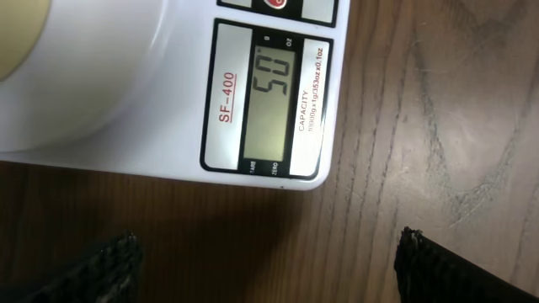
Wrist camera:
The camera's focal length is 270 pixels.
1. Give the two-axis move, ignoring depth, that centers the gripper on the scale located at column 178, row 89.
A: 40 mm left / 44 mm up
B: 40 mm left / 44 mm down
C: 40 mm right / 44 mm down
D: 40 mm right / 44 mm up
A
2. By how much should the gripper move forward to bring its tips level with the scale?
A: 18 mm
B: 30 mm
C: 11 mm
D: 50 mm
D
